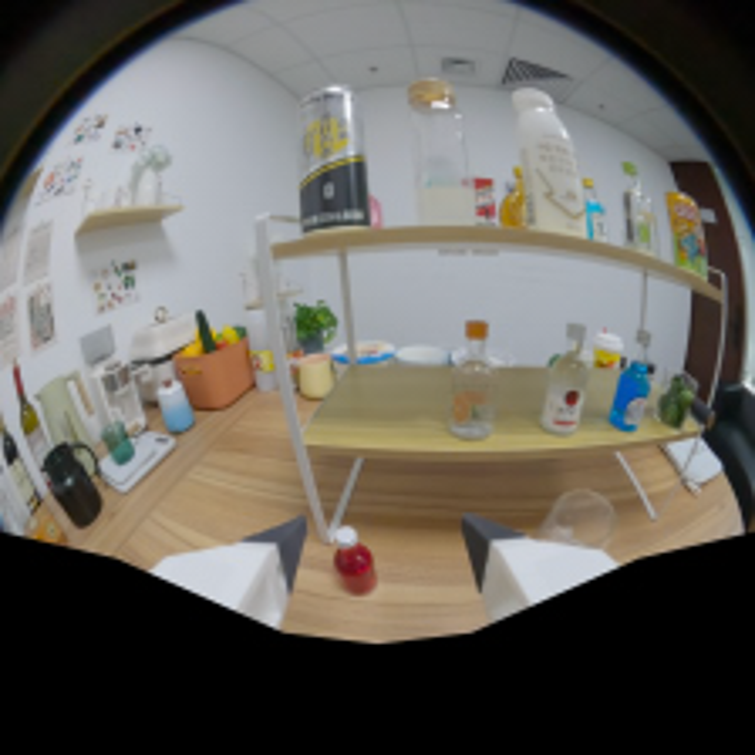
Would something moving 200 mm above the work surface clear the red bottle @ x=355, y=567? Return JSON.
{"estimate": true}
